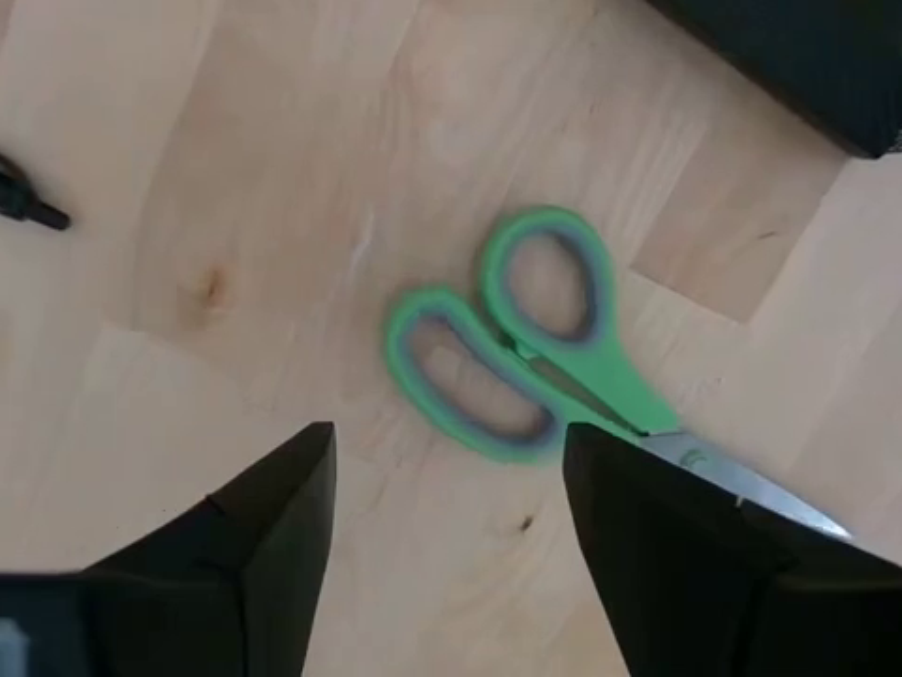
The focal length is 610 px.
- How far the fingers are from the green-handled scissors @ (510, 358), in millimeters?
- 80 mm
